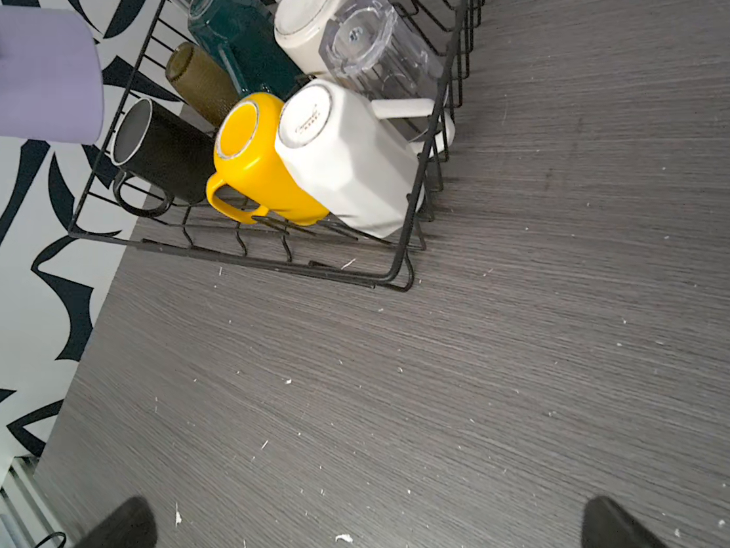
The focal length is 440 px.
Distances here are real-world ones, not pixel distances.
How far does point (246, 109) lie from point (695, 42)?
1.110 feet

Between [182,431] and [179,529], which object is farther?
[182,431]

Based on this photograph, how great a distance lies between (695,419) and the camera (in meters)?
0.248

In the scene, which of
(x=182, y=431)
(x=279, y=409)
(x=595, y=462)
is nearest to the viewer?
(x=595, y=462)

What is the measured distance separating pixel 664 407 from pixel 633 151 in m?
0.164

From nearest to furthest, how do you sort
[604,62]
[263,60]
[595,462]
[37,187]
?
1. [595,462]
2. [604,62]
3. [263,60]
4. [37,187]

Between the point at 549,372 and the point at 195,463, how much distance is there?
0.358 m

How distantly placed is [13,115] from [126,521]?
1.014 ft

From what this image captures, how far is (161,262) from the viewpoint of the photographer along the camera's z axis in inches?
24.22

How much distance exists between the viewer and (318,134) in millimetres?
283

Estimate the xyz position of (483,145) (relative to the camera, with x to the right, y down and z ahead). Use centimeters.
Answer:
(10.3, -10.5, 37.8)

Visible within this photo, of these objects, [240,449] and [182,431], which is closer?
[240,449]

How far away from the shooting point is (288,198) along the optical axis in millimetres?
377

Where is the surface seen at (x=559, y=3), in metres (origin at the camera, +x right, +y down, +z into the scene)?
(0.171, -0.223, 0.380)

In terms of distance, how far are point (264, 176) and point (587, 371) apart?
26.8 cm

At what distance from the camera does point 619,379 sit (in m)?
0.274

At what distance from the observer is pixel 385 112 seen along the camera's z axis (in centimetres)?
30.4

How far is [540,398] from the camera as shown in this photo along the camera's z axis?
0.296 metres

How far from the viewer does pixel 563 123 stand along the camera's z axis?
345 millimetres

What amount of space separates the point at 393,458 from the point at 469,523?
6.9 cm

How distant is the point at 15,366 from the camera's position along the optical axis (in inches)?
24.53

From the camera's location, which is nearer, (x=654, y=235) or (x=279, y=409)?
(x=654, y=235)

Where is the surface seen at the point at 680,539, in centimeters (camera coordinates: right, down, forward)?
(17.1, 13.4, 23.7)
